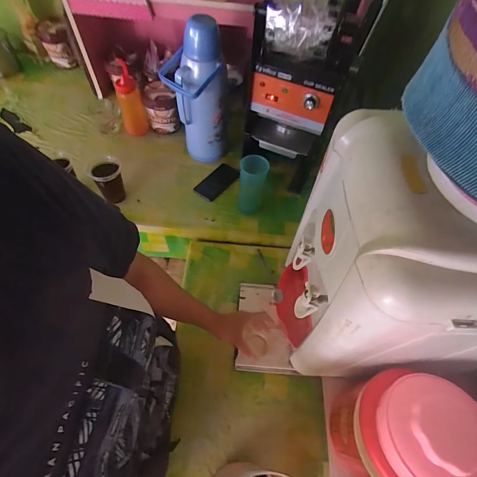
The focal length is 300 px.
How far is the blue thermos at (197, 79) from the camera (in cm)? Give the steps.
Edge pixels: (194, 14), (194, 160)
Actual size parallel to the image plane: about 40.8 cm
Size in the image = 160 - 14 = 146 px
Depth = focal length * actual size / size in the image = 300 * 40.8 / 146 = 83.8 cm
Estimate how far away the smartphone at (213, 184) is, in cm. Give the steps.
Edge pixels: (201, 196), (234, 168)
Actual size parallel to the image plane: about 13.7 cm
Size in the image = sqrt((234 - 201)^2 + (196 - 168)^2) = 43 px
Depth = focal length * actual size / size in the image = 300 * 13.7 / 43 = 95.6 cm
